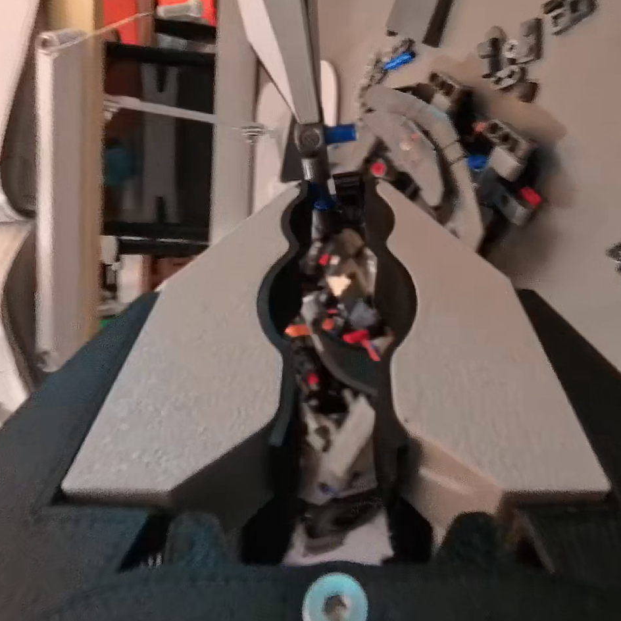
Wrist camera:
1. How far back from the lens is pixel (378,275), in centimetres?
Approx. 11.0 cm.
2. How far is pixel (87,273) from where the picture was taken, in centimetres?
Approx. 34.8 cm.
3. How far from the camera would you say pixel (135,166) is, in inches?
Approx. 51.6 in.
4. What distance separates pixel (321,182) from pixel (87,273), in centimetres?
Approx. 25.2 cm.
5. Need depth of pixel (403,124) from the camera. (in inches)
Approx. 8.5 in.
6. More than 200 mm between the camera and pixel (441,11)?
Yes.
